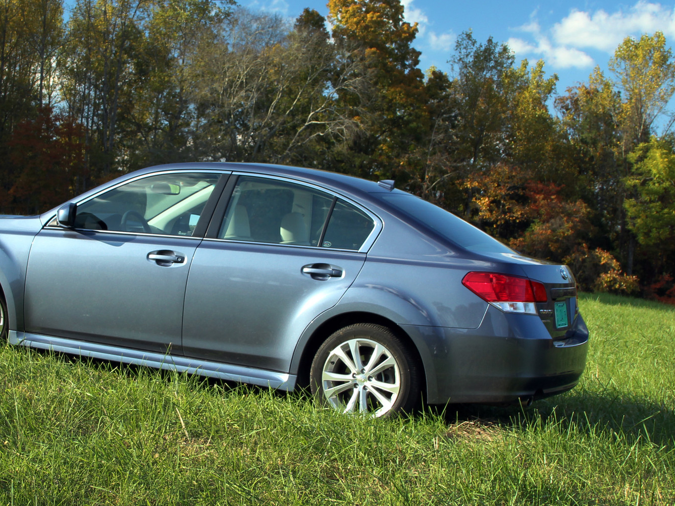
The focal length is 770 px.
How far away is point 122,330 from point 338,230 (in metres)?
1.57

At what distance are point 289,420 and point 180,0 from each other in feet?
145

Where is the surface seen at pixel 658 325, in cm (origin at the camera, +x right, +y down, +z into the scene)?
(693, 156, 1776)

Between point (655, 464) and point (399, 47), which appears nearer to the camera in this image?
point (655, 464)

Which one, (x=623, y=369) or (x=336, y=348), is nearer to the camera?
(x=336, y=348)

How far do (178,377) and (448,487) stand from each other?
1.99 meters

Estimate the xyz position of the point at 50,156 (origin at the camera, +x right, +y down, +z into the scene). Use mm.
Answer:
(-14197, -4766, 36886)

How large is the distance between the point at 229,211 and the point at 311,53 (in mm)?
32605

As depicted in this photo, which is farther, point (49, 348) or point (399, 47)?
point (399, 47)

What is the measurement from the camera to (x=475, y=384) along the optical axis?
173 inches

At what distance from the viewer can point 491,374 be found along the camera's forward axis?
172 inches

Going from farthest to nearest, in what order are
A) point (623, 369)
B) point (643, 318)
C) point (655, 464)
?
1. point (643, 318)
2. point (623, 369)
3. point (655, 464)

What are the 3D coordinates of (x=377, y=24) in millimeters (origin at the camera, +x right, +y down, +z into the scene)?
(2107, -12345, 41715)

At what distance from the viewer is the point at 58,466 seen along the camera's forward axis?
3.36 m

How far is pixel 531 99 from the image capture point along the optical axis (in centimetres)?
4532

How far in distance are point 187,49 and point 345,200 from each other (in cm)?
3703

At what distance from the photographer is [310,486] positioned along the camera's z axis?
138 inches

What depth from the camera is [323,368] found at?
462 centimetres

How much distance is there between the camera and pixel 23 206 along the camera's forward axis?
37.6m

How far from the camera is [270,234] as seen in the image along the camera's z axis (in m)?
4.93

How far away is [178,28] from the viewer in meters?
43.8

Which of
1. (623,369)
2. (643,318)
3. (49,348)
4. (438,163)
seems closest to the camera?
(49,348)

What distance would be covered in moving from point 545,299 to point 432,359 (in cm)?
76
